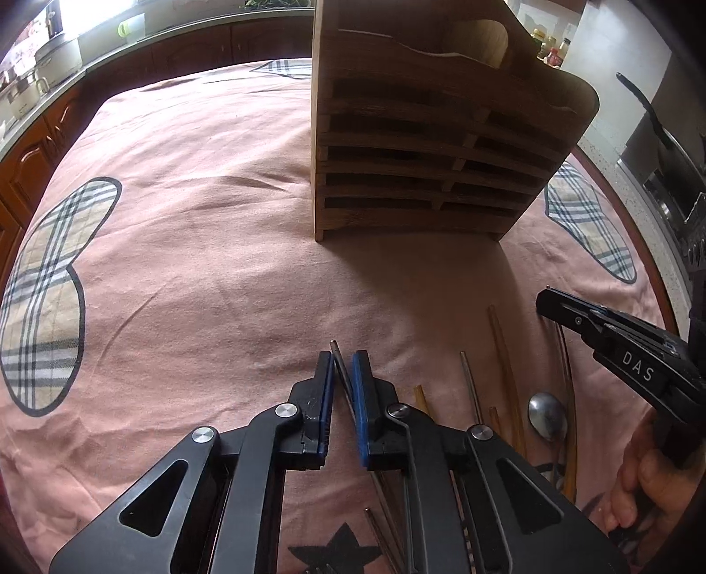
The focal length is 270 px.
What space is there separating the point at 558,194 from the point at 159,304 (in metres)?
0.391

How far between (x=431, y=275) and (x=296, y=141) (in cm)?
14.8

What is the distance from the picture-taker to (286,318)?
132 mm

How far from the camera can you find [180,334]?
11.9 centimetres

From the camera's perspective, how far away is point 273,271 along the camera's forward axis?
0.142 metres

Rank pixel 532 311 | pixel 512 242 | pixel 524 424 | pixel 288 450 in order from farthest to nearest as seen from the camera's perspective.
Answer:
pixel 512 242, pixel 532 311, pixel 524 424, pixel 288 450

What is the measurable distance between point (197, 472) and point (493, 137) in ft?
0.550

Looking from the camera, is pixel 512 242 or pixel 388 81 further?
pixel 512 242

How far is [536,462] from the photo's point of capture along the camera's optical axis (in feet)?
0.341

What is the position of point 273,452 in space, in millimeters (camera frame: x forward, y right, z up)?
(62, -18, -44)

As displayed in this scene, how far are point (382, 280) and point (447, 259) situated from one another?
4.8 cm

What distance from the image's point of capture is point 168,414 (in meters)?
0.100

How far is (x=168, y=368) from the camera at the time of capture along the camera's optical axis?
0.362 feet

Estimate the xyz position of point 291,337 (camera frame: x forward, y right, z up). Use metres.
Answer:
(0.128, -0.023, -0.023)

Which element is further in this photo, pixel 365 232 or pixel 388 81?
pixel 365 232

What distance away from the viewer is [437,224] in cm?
15.8

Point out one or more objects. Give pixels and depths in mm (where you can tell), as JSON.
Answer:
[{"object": "spoon", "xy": [547, 415], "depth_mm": 115}, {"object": "pink cloth", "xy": [199, 265], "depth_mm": 138}, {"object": "thin metal rod", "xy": [336, 353]}, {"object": "wooden utensil rack", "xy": [424, 177], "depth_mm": 123}]

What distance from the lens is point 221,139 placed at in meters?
0.194
